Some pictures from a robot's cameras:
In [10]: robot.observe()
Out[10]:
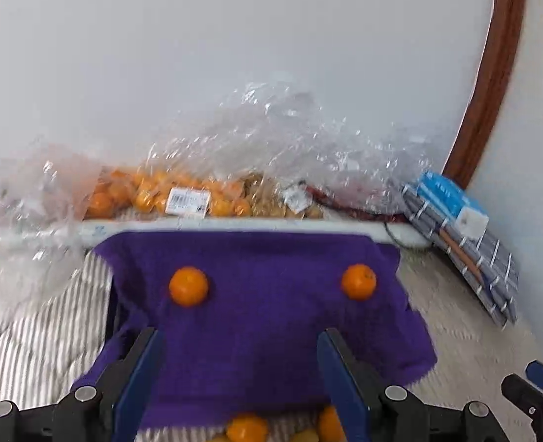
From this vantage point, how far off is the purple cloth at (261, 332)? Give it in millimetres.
292 mm
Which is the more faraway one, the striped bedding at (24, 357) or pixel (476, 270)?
Pixel (476, 270)
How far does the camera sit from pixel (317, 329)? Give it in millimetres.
310 mm
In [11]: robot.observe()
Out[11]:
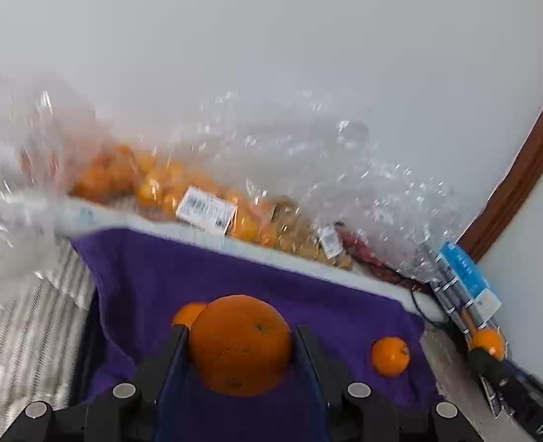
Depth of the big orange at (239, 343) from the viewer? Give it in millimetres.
100 mm
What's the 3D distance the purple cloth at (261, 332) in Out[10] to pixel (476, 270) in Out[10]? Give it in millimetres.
359 mm
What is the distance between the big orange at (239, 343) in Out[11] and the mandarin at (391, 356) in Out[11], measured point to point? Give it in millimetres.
226 mm
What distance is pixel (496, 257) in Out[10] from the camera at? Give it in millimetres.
486 mm
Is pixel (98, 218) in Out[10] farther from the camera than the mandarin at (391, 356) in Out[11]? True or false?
True
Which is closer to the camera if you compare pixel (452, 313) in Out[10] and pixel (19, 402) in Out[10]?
Pixel (19, 402) in Out[10]
